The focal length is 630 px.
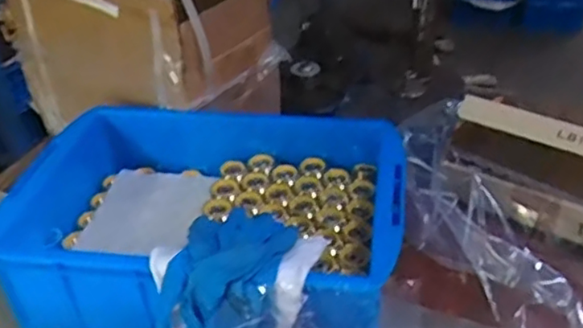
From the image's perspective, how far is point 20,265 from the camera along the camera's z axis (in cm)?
53.9

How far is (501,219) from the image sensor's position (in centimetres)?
63.8

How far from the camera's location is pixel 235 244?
486 millimetres

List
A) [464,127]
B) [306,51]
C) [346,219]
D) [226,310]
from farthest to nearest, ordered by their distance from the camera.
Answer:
[306,51] > [464,127] > [346,219] > [226,310]

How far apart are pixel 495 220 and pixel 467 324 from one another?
122mm

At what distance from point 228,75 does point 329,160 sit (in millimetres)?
152

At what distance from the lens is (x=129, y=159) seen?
720 mm

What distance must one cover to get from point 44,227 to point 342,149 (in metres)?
0.31

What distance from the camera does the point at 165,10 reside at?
625 mm

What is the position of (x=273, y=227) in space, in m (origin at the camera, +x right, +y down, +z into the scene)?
(-0.015, 0.056, 0.548)

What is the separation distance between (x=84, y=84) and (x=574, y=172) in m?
0.56

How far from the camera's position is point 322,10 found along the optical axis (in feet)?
2.86

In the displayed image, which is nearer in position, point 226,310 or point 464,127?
point 226,310

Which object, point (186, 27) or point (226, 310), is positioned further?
point (186, 27)

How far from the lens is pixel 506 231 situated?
63.5cm

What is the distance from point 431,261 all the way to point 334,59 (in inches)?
14.78

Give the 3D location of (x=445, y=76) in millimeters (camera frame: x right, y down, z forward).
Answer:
(206, -117, 834)

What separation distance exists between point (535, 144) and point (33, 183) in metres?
0.49

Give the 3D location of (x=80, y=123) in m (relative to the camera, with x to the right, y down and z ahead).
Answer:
(-0.224, -0.043, 0.671)

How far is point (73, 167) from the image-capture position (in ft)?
2.17

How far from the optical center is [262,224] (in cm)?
54.5

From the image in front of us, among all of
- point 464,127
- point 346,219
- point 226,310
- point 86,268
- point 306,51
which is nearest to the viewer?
point 226,310

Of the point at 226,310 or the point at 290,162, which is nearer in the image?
the point at 226,310
